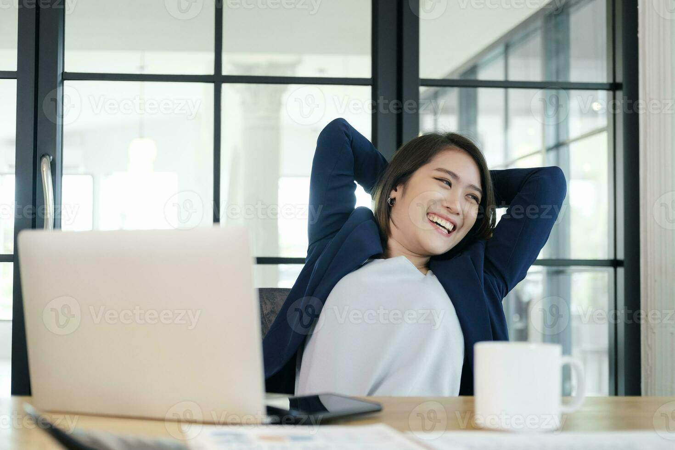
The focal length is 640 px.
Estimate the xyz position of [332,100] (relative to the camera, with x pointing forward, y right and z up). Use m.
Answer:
(2.32, -0.02, 0.45)

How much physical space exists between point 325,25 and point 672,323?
1.59 m

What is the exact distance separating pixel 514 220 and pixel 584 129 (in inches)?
41.5

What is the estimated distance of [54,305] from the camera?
0.70 metres

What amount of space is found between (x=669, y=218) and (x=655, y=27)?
2.18 ft

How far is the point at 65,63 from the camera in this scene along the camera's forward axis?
2250mm

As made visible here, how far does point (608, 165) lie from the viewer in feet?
7.84

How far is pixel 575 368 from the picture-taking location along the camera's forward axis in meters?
0.71

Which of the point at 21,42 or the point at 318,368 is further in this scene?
the point at 21,42

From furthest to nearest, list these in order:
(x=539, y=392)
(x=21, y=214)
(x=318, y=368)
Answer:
(x=21, y=214) > (x=318, y=368) > (x=539, y=392)

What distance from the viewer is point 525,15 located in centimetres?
245

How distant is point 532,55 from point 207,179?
1.46 m

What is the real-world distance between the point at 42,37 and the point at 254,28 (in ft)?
2.38

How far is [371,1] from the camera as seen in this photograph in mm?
2336

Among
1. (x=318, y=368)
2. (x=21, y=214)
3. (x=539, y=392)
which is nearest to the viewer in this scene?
(x=539, y=392)

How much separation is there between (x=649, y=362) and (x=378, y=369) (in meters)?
1.37

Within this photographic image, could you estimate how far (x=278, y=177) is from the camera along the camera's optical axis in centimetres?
228

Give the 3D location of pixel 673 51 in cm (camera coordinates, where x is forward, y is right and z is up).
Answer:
(216, 114, 59)

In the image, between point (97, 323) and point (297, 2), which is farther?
point (297, 2)

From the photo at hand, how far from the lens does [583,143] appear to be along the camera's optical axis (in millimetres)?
2428

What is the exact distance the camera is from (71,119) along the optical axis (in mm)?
2225

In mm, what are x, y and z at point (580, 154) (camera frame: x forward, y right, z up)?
(2424, 926, 269)

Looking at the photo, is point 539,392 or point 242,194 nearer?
point 539,392
